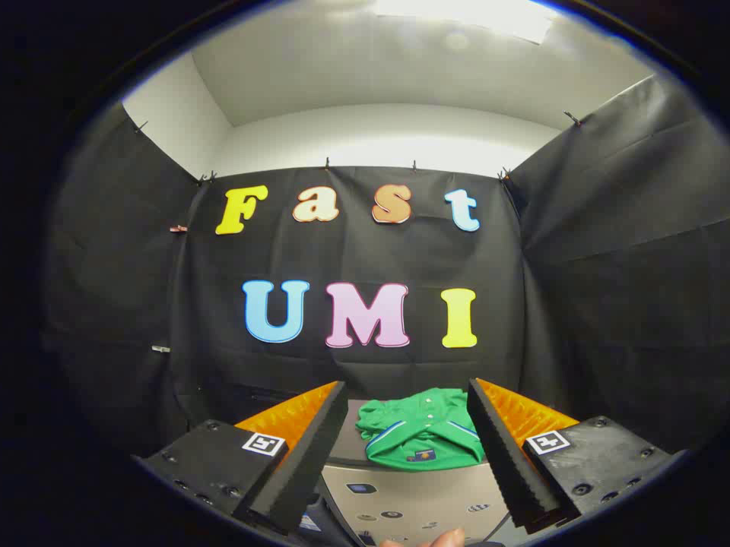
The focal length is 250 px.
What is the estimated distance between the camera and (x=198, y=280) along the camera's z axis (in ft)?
3.69

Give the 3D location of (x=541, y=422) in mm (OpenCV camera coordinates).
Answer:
(74, 76, 69)

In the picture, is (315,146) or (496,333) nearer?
(496,333)

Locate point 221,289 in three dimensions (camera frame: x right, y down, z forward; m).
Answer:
(-0.731, 0.083, 1.109)

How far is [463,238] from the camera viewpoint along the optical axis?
3.870 ft

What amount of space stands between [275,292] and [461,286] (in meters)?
0.86

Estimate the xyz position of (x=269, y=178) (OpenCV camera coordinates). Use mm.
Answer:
(-607, -656, 1352)

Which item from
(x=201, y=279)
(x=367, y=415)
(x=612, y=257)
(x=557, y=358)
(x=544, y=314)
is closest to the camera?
(x=367, y=415)

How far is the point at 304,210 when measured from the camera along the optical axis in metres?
1.25

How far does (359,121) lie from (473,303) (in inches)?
65.07

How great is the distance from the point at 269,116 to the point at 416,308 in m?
2.22

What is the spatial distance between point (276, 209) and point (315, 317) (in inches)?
27.60

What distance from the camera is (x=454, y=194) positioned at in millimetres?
1252

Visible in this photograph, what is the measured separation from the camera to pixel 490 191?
1.26 meters

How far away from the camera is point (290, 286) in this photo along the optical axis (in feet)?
3.65

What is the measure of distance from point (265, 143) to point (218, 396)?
190.6 centimetres

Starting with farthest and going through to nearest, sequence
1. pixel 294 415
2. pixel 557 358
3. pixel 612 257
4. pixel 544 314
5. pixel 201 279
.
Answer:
pixel 201 279
pixel 544 314
pixel 557 358
pixel 612 257
pixel 294 415

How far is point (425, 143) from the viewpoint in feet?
4.68

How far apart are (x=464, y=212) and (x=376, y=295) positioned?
687 millimetres

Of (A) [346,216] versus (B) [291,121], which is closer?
(A) [346,216]

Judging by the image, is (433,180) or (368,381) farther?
(433,180)

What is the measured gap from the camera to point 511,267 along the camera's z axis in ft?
3.57

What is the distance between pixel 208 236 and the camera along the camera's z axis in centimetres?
121.9
